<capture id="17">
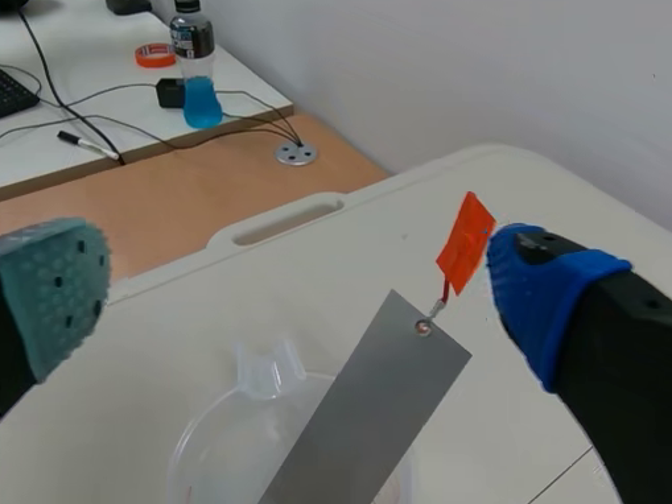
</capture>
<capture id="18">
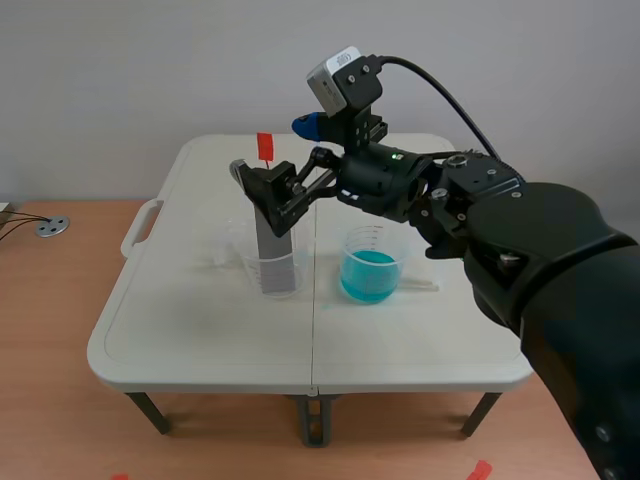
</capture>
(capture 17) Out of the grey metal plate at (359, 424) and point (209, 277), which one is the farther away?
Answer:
point (209, 277)
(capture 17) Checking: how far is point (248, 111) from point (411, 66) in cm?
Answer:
about 37.4 cm
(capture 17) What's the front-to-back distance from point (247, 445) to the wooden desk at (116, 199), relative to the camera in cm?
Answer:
about 51.6 cm
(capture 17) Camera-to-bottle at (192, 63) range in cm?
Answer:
about 87.4 cm
